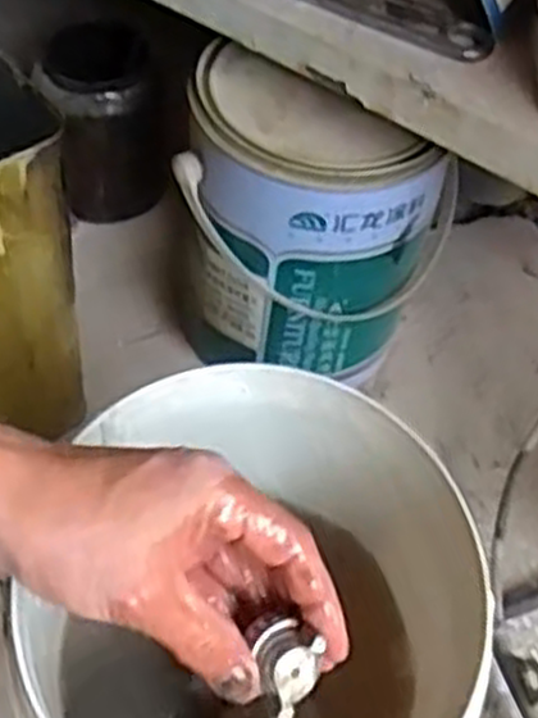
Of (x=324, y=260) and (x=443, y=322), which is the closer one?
(x=324, y=260)

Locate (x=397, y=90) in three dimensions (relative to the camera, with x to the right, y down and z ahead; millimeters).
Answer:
(66, -137, 471)

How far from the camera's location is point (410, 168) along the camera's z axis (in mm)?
525

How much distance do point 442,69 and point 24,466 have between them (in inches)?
11.31

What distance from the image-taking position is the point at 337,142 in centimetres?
53.6

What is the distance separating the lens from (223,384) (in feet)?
1.57

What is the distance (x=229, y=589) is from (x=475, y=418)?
0.32 metres

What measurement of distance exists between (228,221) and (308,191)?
6.3 cm

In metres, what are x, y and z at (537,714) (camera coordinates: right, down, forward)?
(0.148, 0.192, 0.562)

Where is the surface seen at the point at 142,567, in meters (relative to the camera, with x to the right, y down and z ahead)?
(-0.046, 0.074, 0.362)

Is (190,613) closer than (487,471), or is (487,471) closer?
(190,613)

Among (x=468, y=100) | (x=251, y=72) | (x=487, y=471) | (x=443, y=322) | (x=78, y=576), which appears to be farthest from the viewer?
(x=443, y=322)

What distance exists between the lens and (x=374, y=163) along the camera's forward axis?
529 mm

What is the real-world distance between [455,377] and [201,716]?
12.15 inches

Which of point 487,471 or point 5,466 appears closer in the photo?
point 5,466

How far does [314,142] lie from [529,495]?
28.9cm

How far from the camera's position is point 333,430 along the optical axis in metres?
0.49

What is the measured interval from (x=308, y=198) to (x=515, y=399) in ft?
0.86

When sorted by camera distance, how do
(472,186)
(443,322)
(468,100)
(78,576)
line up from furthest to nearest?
(472,186)
(443,322)
(468,100)
(78,576)

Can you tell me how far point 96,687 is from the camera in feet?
1.62

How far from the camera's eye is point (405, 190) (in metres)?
0.53

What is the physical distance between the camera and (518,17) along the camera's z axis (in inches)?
18.70

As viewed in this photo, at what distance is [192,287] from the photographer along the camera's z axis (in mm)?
716
